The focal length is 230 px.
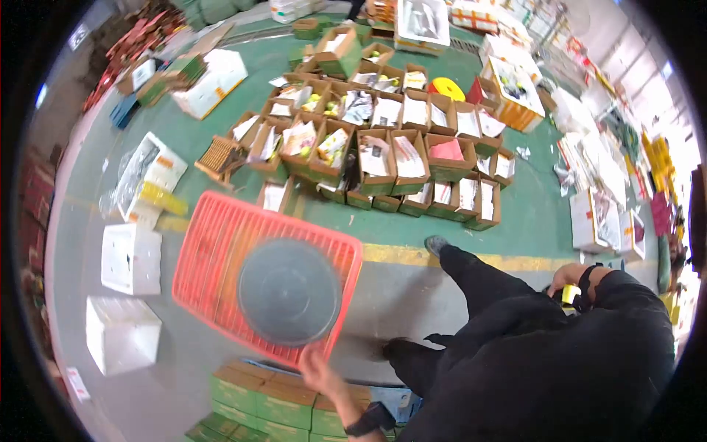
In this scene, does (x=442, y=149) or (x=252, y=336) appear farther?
(x=442, y=149)

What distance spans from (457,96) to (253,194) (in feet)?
5.198

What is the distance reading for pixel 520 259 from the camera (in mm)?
1227

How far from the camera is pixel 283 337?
512mm

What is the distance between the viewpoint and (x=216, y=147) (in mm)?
1146

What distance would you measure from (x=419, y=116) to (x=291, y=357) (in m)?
1.123

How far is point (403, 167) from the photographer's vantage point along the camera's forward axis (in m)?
0.943

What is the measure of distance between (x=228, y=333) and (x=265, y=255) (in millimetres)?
279

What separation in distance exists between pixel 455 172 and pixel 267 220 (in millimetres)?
878

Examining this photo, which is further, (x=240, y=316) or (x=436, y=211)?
(x=436, y=211)

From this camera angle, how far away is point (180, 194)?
124.7 cm

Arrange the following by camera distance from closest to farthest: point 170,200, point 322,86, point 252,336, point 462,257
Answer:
1. point 252,336
2. point 462,257
3. point 322,86
4. point 170,200

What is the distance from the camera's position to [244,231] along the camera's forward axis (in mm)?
590

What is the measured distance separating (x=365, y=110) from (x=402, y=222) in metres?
0.634

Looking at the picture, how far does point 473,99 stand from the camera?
4.323 feet

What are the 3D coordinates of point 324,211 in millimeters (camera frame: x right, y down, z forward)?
(-210, -60, 1260)

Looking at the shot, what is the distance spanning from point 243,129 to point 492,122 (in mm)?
1462

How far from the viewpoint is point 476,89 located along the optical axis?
1344mm

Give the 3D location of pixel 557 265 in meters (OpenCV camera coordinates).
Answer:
(1.531, 0.335, 1.246)

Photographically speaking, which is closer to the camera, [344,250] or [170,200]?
[344,250]

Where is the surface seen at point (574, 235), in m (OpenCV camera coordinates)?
(1.800, 0.114, 1.264)

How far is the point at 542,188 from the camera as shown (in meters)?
1.371

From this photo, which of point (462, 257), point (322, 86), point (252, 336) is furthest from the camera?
point (322, 86)
